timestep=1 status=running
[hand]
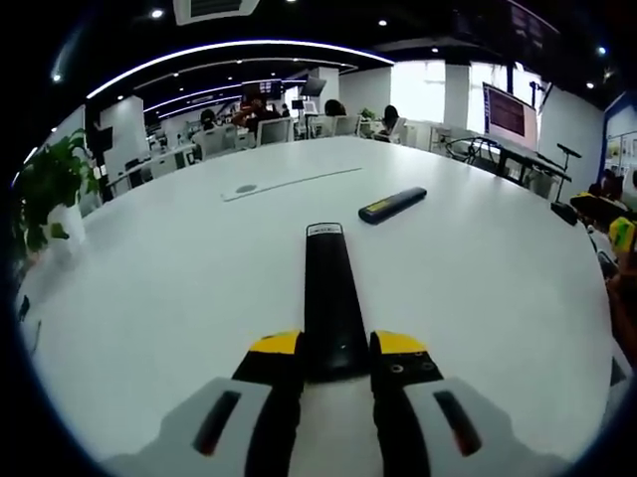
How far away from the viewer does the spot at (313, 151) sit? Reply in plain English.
Roughly 63.2 cm.
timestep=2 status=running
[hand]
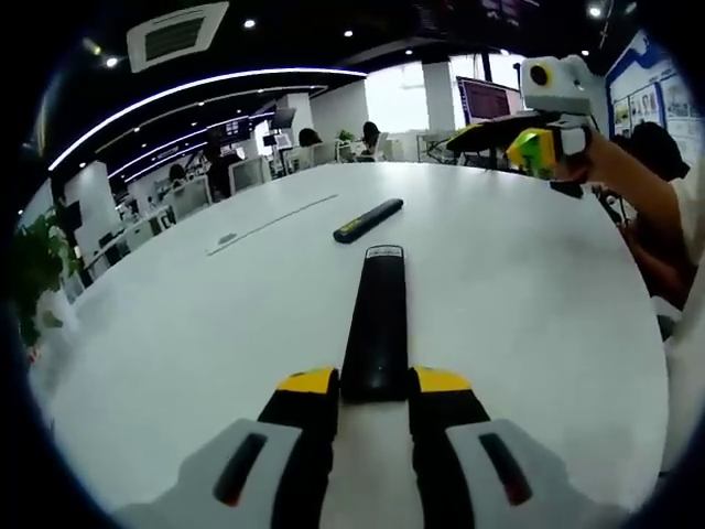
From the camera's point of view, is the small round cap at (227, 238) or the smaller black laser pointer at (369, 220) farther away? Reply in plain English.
The small round cap is the farther one.
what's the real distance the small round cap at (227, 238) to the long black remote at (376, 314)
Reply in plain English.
My estimate is 34.4 cm.
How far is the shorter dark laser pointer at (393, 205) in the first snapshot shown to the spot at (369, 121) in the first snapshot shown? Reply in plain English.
About 378.2 cm apart.
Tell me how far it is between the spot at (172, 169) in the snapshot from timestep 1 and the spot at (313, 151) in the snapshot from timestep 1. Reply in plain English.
Estimated: 269.0 cm.
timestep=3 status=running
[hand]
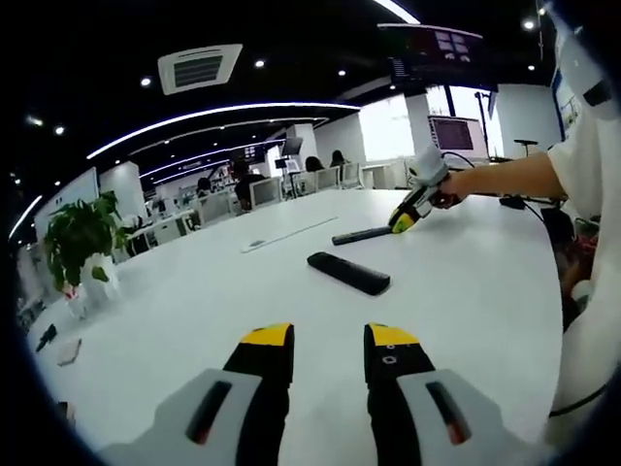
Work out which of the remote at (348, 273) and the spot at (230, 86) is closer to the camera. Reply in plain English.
The remote at (348, 273), by the look of it.
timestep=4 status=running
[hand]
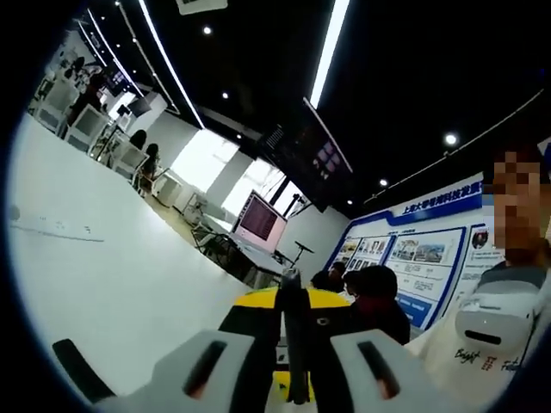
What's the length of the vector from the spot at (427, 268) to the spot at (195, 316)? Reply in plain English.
183.7 cm
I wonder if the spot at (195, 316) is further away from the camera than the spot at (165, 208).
nope
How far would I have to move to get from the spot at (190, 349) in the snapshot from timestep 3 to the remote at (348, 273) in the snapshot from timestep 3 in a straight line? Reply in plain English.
roughly 23.2 cm
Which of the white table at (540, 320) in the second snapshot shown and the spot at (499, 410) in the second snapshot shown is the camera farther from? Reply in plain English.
The white table at (540, 320) in the second snapshot shown, it's more distant.
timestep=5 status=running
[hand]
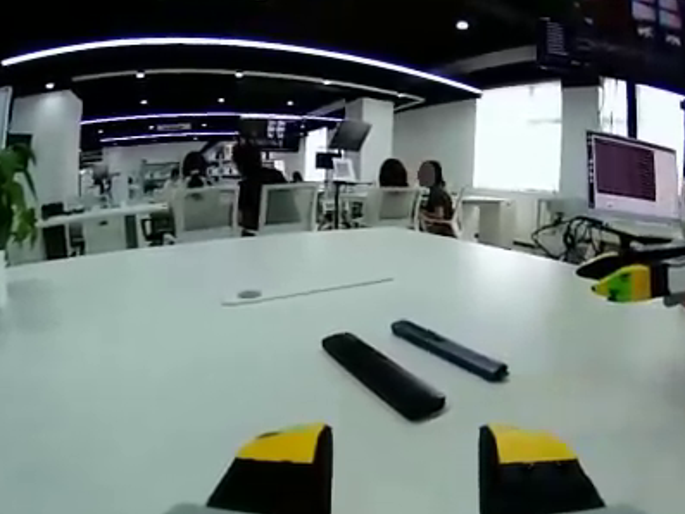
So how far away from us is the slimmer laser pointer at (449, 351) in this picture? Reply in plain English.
It's 33.1 cm away.
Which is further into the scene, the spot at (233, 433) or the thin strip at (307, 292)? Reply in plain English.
The thin strip at (307, 292), by depth.
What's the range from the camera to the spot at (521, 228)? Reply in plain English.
455.2 cm from the camera.
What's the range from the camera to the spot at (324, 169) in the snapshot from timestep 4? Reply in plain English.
The depth is 100.4 cm.
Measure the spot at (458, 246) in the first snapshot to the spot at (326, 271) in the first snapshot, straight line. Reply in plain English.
Estimated: 15.0 cm.
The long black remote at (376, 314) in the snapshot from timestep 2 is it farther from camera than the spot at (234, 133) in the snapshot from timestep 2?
nope
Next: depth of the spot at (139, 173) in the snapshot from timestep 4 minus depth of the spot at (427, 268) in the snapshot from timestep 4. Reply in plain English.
68.5 cm.
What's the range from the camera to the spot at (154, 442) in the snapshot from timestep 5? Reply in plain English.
About 21.0 cm.
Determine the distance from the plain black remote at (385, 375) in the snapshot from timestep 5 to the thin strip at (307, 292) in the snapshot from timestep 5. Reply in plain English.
Around 28.3 cm.
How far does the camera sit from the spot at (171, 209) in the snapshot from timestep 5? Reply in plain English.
252.8 cm from the camera.
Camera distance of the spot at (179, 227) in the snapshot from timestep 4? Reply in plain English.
Roughly 308.0 cm.
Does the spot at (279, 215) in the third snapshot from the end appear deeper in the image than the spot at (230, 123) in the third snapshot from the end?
nope
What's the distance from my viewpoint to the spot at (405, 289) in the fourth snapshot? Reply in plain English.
I'd say 138.9 cm.
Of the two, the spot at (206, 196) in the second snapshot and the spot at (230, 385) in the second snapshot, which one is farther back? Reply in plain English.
The spot at (206, 196) in the second snapshot sits farther back.
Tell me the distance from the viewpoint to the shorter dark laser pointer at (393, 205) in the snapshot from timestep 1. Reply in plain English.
25.8 cm from the camera.
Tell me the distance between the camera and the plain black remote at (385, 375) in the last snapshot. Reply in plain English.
About 28.9 cm.
